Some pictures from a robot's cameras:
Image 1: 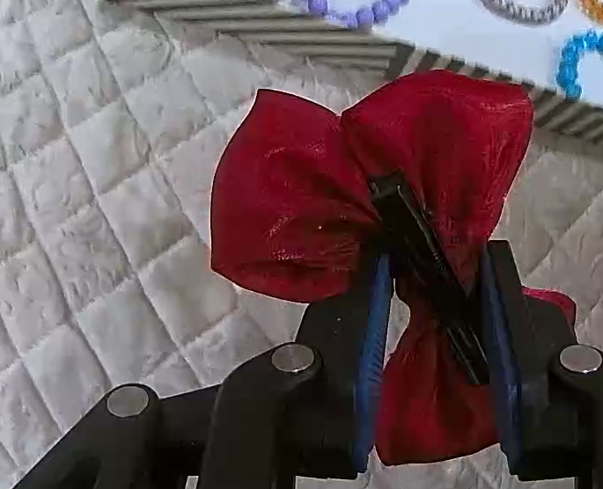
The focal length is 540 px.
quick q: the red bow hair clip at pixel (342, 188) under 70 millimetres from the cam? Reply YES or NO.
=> NO.
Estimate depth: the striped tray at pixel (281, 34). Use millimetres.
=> Its depth is about 225 millimetres.
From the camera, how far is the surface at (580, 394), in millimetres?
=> Roughly 70 millimetres.
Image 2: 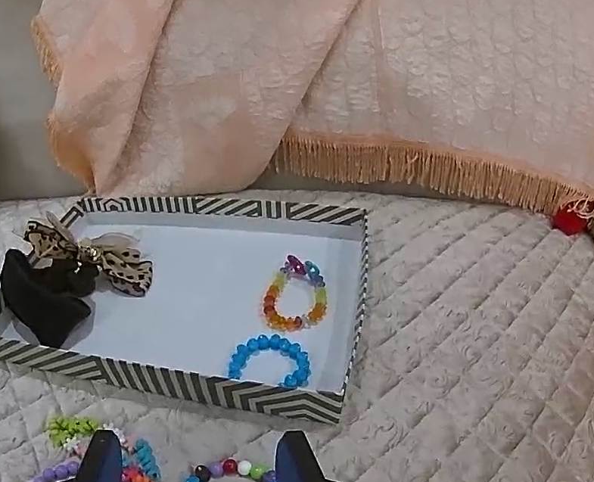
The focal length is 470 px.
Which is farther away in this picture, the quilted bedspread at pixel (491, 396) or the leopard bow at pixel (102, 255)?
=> The leopard bow is the more distant one.
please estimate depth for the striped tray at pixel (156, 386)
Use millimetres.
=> It's roughly 314 millimetres from the lens.
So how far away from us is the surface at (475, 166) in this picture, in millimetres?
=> I'd say 529 millimetres.
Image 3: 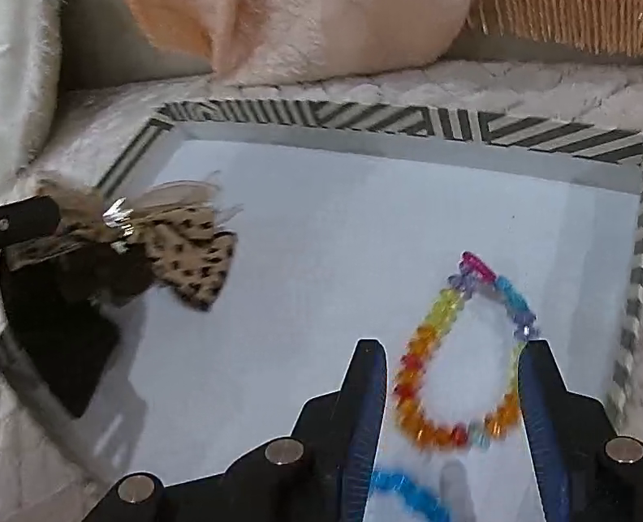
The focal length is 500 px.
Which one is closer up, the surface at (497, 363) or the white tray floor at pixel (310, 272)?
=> Going with the surface at (497, 363).
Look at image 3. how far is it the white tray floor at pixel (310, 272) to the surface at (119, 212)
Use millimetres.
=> ~120 millimetres
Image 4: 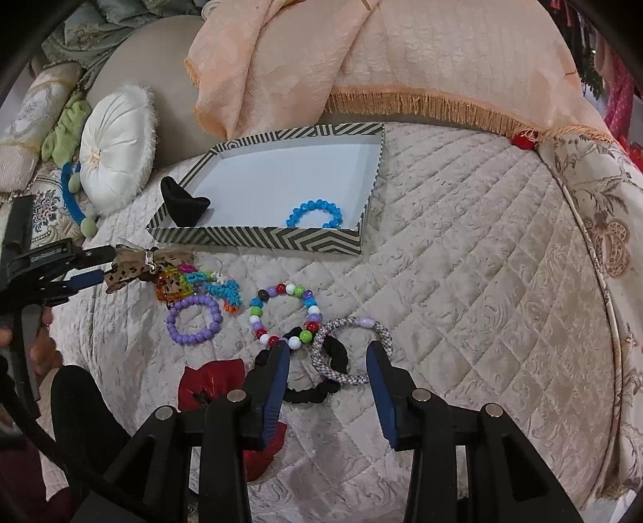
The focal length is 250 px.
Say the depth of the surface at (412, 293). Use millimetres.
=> It's 200 millimetres away.
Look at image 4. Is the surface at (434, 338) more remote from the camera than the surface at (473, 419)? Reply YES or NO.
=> YES.
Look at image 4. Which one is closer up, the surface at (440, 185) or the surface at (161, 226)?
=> The surface at (440, 185), I think.
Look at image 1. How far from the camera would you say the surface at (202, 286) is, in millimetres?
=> Estimated at 214 millimetres.
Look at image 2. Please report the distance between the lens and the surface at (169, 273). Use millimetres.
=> It's about 440 millimetres away.
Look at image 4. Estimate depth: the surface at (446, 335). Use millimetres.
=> 173 millimetres, roughly.
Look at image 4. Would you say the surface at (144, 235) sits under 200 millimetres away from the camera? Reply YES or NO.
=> NO.
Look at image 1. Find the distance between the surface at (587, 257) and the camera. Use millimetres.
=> I'd estimate 231 millimetres.
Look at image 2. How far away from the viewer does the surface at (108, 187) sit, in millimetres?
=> The camera is 588 millimetres from the surface at (108, 187).
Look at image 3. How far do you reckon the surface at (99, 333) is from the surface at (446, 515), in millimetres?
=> Approximately 197 millimetres.
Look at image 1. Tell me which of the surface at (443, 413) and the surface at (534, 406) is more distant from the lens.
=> It's the surface at (443, 413).
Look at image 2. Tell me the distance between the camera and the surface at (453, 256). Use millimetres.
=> The surface at (453, 256) sits about 460 millimetres away.
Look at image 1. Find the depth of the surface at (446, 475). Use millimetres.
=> Roughly 205 millimetres from the viewpoint.
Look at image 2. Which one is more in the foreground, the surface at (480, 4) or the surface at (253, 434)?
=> It looks like the surface at (253, 434) is nearer.
